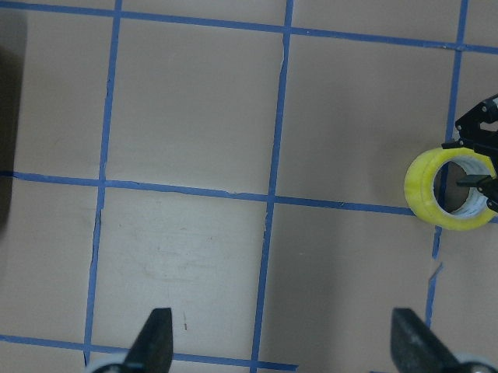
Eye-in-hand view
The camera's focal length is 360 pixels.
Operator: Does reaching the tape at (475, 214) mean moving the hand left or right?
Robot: Going by the photo, right.
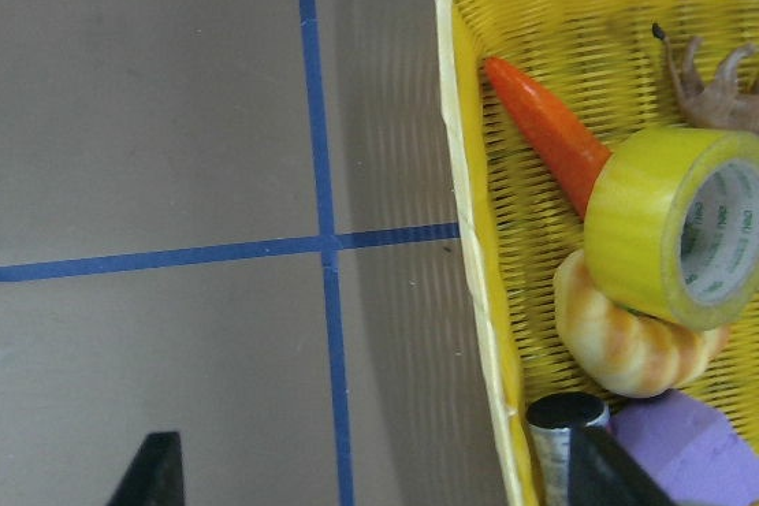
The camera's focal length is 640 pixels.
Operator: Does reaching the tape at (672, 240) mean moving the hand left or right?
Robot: Going by the photo, right.
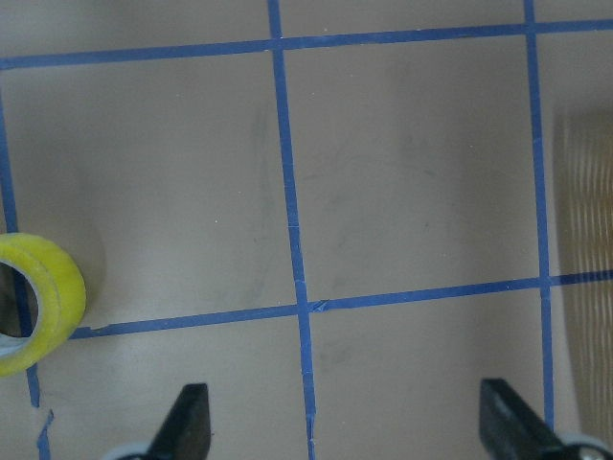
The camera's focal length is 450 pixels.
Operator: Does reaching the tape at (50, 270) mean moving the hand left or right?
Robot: Going by the photo, left.
